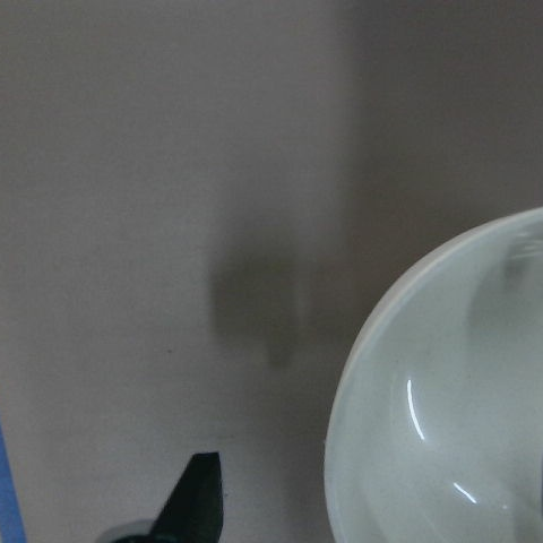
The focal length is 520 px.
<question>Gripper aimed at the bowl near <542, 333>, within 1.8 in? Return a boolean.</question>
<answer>False</answer>
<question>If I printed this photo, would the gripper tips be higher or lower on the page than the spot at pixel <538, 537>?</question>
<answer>Higher.</answer>
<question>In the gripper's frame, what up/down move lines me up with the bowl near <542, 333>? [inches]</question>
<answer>Up 1.1 in.</answer>
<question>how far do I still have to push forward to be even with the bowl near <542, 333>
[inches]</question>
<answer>About 2.2 in.</answer>
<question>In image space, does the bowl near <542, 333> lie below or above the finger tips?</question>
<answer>Above.</answer>
